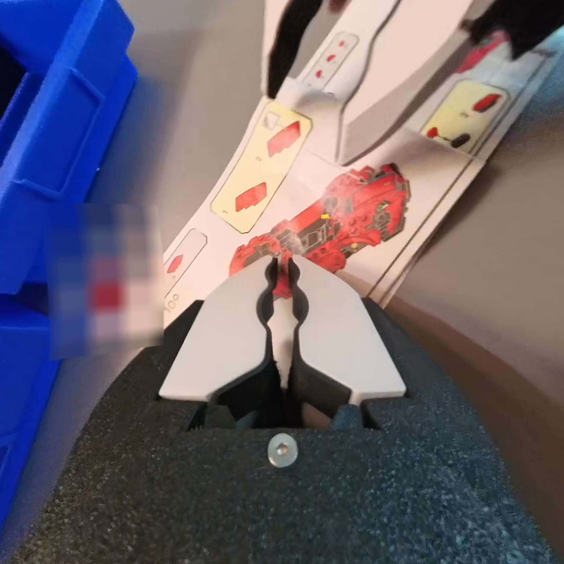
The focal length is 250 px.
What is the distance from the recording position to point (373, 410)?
0.061 m

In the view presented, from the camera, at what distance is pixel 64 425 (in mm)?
175

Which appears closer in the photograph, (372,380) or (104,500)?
(104,500)

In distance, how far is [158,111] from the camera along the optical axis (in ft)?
0.642

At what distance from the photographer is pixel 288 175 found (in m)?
0.154

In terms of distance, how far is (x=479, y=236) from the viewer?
0.126 meters

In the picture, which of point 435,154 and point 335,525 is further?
point 435,154

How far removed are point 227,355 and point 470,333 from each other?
0.117 meters

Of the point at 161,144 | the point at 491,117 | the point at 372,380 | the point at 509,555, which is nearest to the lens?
the point at 509,555

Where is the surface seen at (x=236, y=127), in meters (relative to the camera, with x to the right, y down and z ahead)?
(-0.032, -0.109, 0.174)

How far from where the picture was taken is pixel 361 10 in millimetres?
161

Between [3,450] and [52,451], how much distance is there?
0.124 feet

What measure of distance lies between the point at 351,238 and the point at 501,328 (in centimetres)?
8.2

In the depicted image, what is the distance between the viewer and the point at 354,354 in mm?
74

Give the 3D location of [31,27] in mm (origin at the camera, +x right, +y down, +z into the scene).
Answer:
(-195, -199, 191)

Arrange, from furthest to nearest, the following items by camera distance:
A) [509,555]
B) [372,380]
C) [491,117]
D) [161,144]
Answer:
1. [161,144]
2. [491,117]
3. [372,380]
4. [509,555]

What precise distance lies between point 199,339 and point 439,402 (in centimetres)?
6.8

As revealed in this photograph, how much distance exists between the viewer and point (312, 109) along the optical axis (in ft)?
0.504

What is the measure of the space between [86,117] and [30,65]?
155 millimetres

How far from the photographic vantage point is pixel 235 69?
18.2 centimetres

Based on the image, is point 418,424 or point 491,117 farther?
point 491,117

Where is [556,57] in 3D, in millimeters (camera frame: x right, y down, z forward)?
(145, -119, 128)

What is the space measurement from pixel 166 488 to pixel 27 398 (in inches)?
6.62
